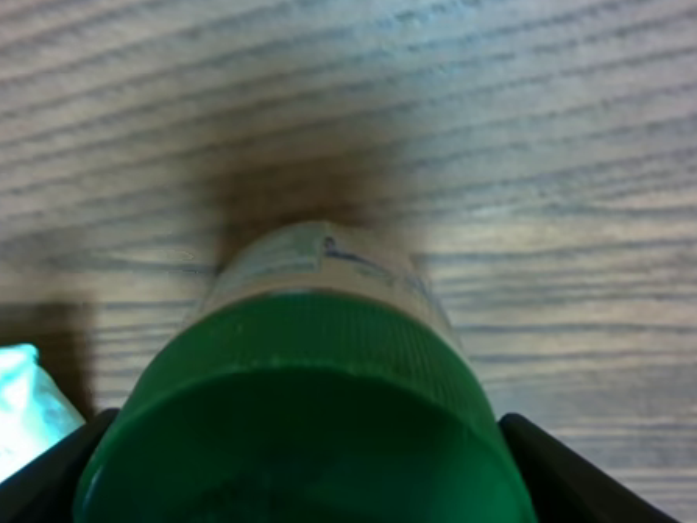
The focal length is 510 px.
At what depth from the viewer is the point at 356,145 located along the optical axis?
0.137m

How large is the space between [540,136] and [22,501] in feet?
0.444

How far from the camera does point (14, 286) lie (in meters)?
0.146

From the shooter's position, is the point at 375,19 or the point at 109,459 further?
the point at 375,19

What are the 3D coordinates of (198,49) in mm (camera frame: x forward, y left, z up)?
(129, 39, 56)

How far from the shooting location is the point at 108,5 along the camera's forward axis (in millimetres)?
126

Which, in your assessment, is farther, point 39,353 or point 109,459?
point 39,353

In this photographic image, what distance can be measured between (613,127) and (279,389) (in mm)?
122

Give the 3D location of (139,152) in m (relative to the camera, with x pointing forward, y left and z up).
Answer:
(0.136, 0.058, 0.030)

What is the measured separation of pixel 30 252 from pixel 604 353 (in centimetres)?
17.3

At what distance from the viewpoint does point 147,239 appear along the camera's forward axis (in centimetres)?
14.3

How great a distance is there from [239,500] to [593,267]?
122mm

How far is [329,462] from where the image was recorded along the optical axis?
0.062 metres

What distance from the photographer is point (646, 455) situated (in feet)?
0.541

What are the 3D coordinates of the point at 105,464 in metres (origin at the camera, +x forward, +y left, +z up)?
(0.062, 0.030, -0.025)

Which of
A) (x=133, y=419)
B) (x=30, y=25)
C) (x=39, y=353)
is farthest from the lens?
(x=39, y=353)

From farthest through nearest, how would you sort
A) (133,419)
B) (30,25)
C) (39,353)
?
(39,353), (30,25), (133,419)

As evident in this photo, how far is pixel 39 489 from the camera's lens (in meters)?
0.063

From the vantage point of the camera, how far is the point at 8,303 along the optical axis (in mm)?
148

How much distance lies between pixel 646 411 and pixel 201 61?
0.167m

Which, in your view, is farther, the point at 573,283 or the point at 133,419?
the point at 573,283

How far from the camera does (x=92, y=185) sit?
13.9 cm

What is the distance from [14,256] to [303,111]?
3.73 inches
